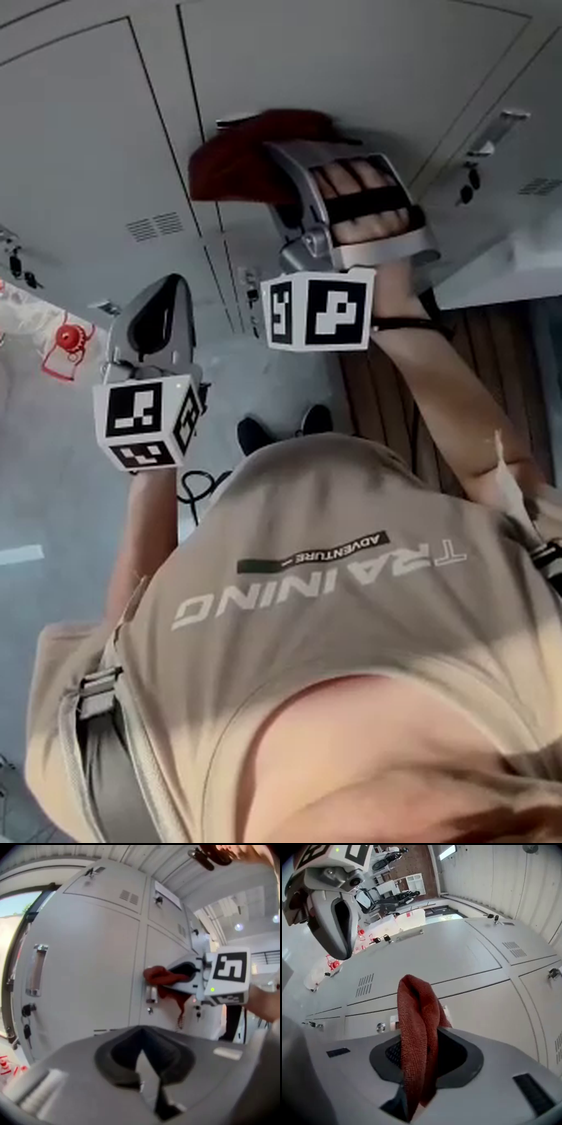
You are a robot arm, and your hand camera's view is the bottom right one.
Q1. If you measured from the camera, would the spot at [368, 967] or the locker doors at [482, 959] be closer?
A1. Comparing the spot at [368, 967] and the locker doors at [482, 959], the smaller distance from the camera belongs to the locker doors at [482, 959].

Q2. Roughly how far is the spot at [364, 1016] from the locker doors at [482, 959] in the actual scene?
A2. The Euclidean distance from the spot at [364, 1016] to the locker doors at [482, 959] measures 29.8 centimeters.

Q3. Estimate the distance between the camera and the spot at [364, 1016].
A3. From the lens, the spot at [364, 1016] is about 16.7 centimeters away.

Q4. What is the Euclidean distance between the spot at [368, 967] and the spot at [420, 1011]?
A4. A string stretched from the spot at [368, 967] to the spot at [420, 1011] would measure 25.4 centimeters.

